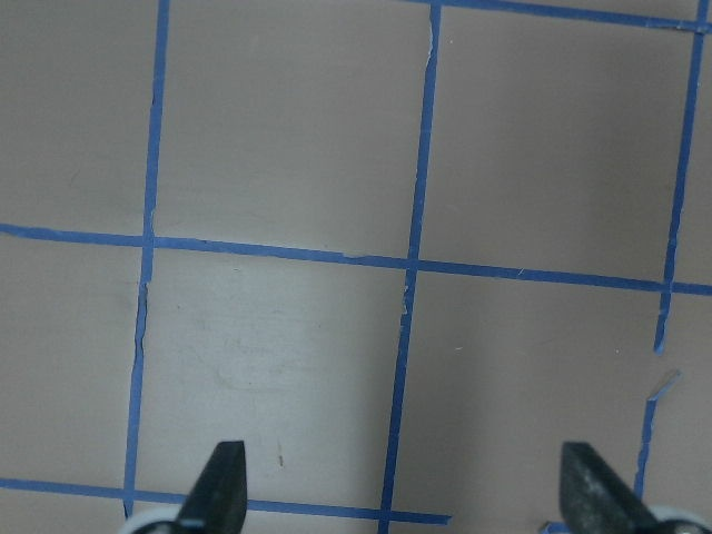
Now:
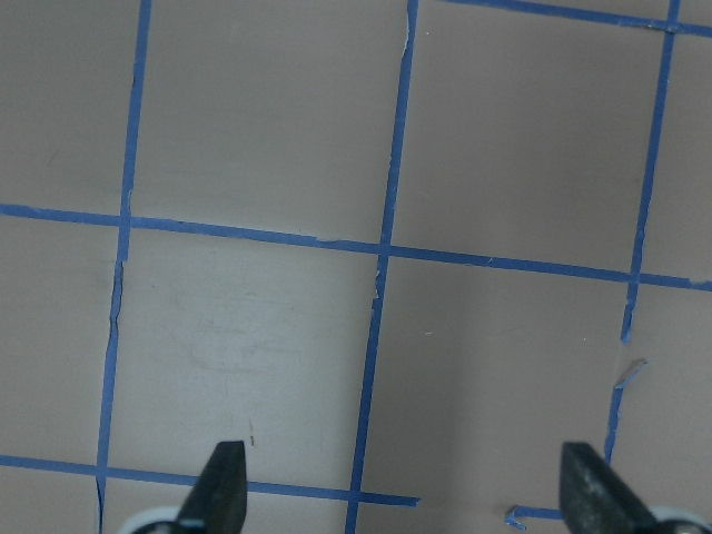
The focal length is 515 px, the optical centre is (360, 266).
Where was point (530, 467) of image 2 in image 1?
hidden
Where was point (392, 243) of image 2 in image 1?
[420, 257]
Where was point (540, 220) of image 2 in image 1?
[570, 231]
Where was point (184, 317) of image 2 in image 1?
[209, 337]
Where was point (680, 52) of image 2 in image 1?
[710, 56]
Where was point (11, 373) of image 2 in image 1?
[36, 397]
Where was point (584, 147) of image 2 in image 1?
[614, 155]
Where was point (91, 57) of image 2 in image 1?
[110, 75]
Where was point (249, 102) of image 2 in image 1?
[272, 118]
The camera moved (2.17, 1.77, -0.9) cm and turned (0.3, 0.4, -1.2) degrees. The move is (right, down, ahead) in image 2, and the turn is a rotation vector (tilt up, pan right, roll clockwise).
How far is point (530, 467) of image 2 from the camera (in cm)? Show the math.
Same point in image 1: hidden, so can't triangulate
Estimated depth ≈ 50.1 cm
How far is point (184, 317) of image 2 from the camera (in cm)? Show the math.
Same point in image 1: (209, 337)
Lens distortion: small
With the camera's turn undone = (209, 337) rotated by (-0.3, -0.4, 1.2) degrees = (203, 337)
Parallax in y = 337 − 317 = 20 px
Pixels from centre = 337 − 266 = 71 px
Depth = (focal length × move down − pixels from centre × move ahead) ÷ parallax = (515 × 1.77 − 71 × (-0.9)) ÷ 20 = (911.55 − (-63.9)) ÷ 20 = 975.45 ÷ 20 = 48.8 cm
